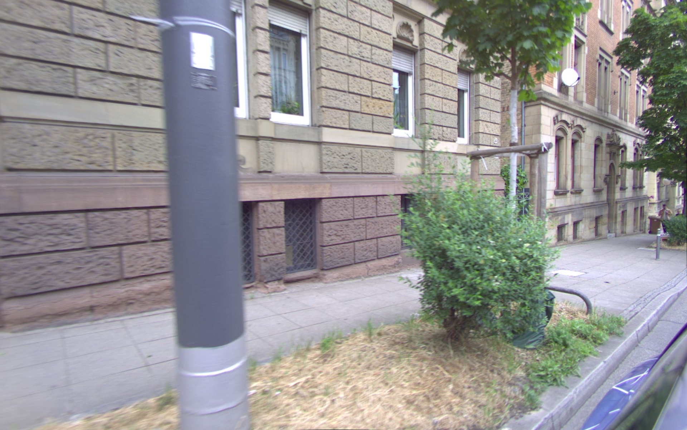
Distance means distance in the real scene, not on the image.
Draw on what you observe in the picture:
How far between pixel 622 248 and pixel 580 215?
6.35 feet

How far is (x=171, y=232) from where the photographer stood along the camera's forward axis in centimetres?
431

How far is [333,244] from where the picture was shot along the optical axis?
5.97 m

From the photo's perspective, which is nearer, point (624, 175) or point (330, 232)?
point (330, 232)

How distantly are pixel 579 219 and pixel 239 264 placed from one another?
558 inches

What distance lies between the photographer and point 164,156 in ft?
14.0

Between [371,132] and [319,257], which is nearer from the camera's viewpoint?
[319,257]

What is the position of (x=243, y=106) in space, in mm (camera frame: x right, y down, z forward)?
(-485, -504, 1796)

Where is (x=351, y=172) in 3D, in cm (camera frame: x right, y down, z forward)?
(22, -65, 625)

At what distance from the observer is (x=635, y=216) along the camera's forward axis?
800 inches

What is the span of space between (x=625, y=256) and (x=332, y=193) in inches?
396

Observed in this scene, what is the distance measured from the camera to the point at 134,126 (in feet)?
13.4

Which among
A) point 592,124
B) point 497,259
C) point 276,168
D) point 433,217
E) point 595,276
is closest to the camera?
point 433,217

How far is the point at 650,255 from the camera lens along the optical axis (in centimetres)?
1095

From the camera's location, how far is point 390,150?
6862 mm

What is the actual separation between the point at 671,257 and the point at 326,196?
11441mm

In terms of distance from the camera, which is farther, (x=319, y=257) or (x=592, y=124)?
(x=592, y=124)

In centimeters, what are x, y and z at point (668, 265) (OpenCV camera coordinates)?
(889, 141, 959)

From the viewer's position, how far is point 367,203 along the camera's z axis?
21.1ft

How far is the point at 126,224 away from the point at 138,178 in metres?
0.51

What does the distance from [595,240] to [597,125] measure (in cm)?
477

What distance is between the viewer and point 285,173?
540 cm

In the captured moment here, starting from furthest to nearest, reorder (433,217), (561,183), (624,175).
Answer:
(624,175)
(561,183)
(433,217)
